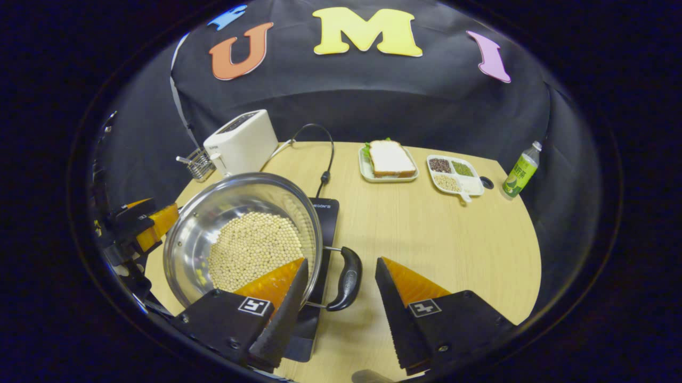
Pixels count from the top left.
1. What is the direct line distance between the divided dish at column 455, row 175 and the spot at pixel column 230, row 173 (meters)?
Estimated: 0.600 m.
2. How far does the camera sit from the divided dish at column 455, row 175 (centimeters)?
That's 39.0 cm.
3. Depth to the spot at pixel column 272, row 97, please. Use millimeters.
Looks like 500 mm.
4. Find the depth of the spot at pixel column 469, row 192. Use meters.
Maybe 0.353 m.
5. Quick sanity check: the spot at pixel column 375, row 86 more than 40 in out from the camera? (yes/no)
no
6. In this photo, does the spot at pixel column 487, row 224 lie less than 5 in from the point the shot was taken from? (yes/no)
no
